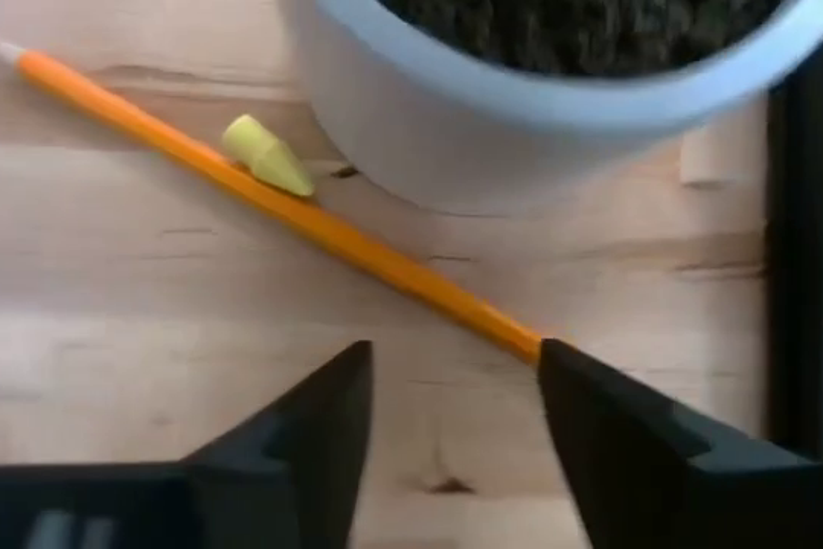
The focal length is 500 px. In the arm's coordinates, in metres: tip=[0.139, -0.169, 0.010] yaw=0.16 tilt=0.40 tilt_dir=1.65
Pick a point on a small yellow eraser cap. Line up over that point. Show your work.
Small yellow eraser cap: pixel (268, 156)
Where the gripper would land: (454, 348)
Error right in the image ~ -0.048 m
Error up in the image ~ 0.049 m
Image right, in the arm's axes = (cos(yaw), sin(yaw)) = (cos(0.16), sin(0.16)) = (0.987, 0.159)
Image up, in the arm's axes = (-sin(yaw), cos(yaw)) = (-0.159, 0.987)
Move = error right * image right + error up * image up = -0.048 * (0.987, 0.159) + 0.049 * (-0.159, 0.987) = (-0.055, 0.041) m
Target = tip + move = (0.139, -0.169) + (-0.055, 0.041) = (0.084, -0.128) m
Length of the move = sqrt((-0.055)**2 + 0.041**2) = 0.069 m
Lined up to begin with (within 0.02 m)? 0.069 >= 0.02, so no
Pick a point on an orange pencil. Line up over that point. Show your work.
Orange pencil: pixel (270, 199)
Where the gripper would land: (454, 348)
Error right in the image ~ -0.047 m
Error up in the image ~ 0.038 m
Image right, in the arm's axes = (cos(yaw), sin(yaw)) = (cos(0.16), sin(0.16)) = (0.987, 0.159)
Image up, in the arm's axes = (-sin(yaw), cos(yaw)) = (-0.159, 0.987)
Move = error right * image right + error up * image up = -0.047 * (0.987, 0.159) + 0.038 * (-0.159, 0.987) = (-0.052, 0.030) m
Target = tip + move = (0.139, -0.169) + (-0.052, 0.030) = (0.087, -0.139) m
Length of the move = sqrt((-0.052)**2 + 0.030**2) = 0.060 m
Lined up to begin with (within 0.02 m)? 0.060 >= 0.02, so no
